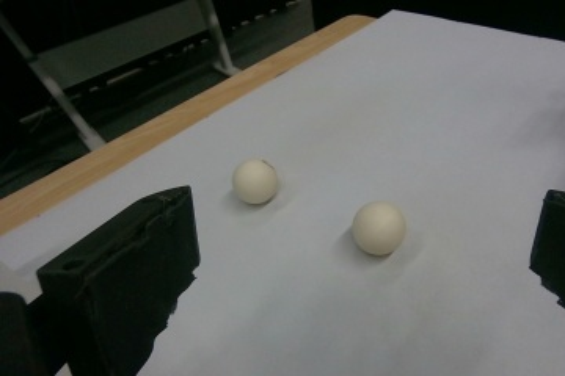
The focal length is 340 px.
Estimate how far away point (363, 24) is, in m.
0.62
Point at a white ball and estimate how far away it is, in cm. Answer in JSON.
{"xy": [380, 223], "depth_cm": 23.6}
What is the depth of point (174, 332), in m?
0.23
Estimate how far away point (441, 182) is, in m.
0.31
